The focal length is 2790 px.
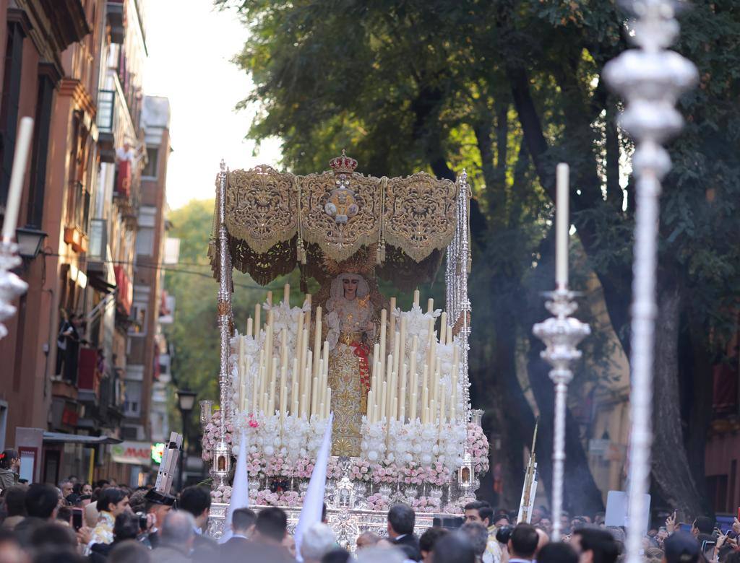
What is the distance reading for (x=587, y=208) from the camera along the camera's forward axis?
42.7m

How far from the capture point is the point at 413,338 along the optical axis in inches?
1185

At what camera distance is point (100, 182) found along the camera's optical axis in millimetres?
75448

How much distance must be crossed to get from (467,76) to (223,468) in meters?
20.6

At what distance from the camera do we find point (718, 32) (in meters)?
39.0

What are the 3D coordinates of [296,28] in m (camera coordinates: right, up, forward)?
(-1.28, 4.41, 48.56)

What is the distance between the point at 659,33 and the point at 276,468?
17365 mm

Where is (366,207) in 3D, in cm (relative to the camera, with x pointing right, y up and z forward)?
(-3, 79, 2990)

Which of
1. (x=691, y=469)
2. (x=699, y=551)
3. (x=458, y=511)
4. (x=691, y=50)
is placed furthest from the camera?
(x=691, y=469)

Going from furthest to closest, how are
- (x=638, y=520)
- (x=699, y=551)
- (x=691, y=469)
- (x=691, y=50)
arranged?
1. (x=691, y=469)
2. (x=691, y=50)
3. (x=699, y=551)
4. (x=638, y=520)

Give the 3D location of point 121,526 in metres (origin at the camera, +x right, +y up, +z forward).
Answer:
(-1.52, -1.50, 17.06)

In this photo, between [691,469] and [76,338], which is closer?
[691,469]

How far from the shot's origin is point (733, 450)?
57349 mm

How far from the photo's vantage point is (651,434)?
132ft

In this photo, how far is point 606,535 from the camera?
14843 millimetres

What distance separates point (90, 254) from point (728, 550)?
46.1 metres

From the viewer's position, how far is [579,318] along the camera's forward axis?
54.7m

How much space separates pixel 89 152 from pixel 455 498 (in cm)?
3797

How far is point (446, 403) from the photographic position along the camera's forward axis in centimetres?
2952

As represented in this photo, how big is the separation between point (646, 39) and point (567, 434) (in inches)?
1476

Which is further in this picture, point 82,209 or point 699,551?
point 82,209

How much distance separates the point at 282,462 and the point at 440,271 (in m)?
24.9
